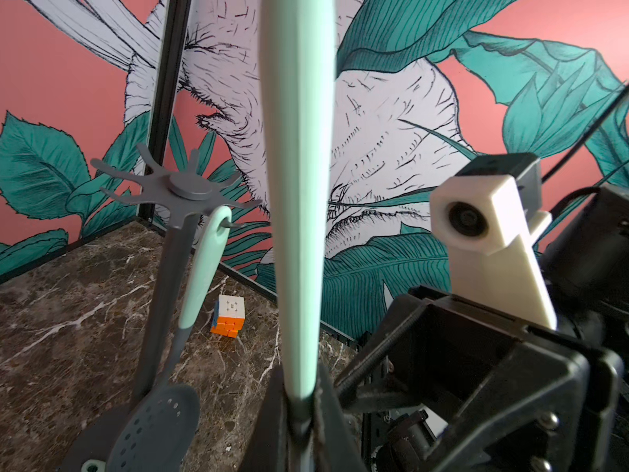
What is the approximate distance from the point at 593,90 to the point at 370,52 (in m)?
0.387

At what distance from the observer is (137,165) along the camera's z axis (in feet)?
2.194

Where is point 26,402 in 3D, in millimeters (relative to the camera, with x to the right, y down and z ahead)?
(-395, 213, 346)

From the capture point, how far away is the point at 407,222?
635 millimetres

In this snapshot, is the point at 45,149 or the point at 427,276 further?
the point at 427,276

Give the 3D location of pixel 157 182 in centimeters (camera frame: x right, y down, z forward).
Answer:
(-9.9, -3.1, 16.0)

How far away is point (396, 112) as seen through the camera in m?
0.549

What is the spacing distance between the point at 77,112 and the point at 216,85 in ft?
0.919

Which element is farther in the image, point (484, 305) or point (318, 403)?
point (484, 305)

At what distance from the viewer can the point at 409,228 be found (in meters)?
0.639

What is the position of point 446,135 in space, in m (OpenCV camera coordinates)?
(0.265, -0.192, 0.547)

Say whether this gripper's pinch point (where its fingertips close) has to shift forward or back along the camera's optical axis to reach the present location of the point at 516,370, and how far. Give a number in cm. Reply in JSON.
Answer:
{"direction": "forward", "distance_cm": 2.3}

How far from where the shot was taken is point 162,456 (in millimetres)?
290

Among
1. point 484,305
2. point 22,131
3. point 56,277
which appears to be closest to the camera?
point 484,305

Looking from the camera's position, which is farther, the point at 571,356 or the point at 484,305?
the point at 484,305

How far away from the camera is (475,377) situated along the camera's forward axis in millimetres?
157

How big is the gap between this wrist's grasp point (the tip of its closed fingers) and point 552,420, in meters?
0.104

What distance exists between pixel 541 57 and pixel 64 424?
913mm

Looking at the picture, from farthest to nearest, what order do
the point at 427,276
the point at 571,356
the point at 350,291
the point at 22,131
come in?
the point at 350,291, the point at 427,276, the point at 22,131, the point at 571,356

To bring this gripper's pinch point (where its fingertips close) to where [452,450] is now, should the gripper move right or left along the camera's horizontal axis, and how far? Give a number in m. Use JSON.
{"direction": "right", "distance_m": 0.055}

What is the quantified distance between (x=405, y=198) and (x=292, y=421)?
1.941 feet

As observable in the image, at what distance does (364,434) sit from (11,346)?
0.587 meters

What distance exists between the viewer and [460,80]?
50.5 cm

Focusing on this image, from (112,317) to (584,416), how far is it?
2.033ft

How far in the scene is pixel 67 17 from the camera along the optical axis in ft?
1.293

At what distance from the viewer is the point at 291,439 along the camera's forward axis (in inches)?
3.14

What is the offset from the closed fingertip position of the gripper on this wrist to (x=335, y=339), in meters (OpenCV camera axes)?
(0.062, 0.220, 0.653)
